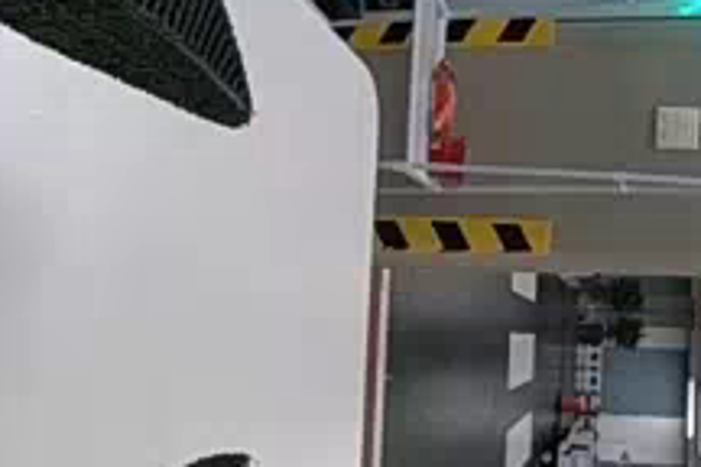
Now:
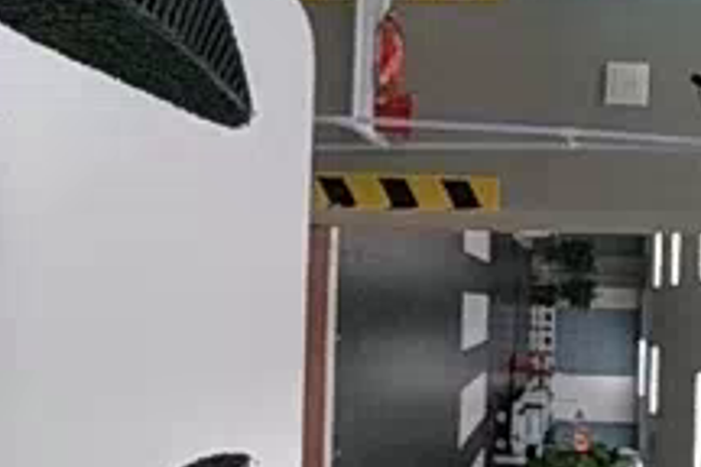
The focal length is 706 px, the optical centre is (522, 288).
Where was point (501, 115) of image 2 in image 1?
[552, 159]
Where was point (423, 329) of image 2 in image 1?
[472, 369]
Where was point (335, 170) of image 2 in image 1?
[389, 214]
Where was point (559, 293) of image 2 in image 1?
[606, 333]
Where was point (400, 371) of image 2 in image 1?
[448, 410]
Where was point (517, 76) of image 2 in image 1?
[568, 121]
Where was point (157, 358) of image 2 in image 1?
[232, 416]
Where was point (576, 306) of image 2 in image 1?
[622, 346]
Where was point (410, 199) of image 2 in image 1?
[462, 242]
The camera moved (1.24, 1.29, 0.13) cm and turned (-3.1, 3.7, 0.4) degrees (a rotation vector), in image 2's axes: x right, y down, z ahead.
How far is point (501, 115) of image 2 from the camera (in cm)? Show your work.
In image 1: (552, 159)
Lens distortion: small
With the camera's turn undone = (552, 159) rotated by (3.1, -3.7, -0.4) degrees = (505, 119)
Disparity in x = 505 − 501 = 4 px, too small to triangulate
Estimated depth ≈ 206.7 cm
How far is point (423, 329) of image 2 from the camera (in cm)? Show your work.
In image 1: (472, 369)
Lens distortion: small
With the camera's turn undone = (472, 369) rotated by (3.1, -3.7, -0.4) degrees = (427, 331)
Disparity in x = 427 − 423 = 4 px, too small to triangulate
Estimated depth ≈ 501.2 cm
